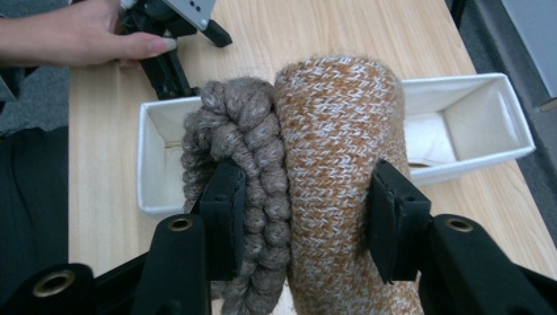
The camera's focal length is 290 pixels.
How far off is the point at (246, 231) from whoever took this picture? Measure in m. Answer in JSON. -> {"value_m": 0.095}
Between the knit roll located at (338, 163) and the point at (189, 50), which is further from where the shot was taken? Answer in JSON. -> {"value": "point at (189, 50)"}
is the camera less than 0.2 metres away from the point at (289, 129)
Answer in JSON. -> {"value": true}
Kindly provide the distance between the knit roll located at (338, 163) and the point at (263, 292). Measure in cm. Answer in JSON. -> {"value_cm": 5.0}
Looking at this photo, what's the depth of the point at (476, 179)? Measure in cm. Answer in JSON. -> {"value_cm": 39.6}
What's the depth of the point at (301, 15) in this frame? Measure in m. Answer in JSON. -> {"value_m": 0.429}
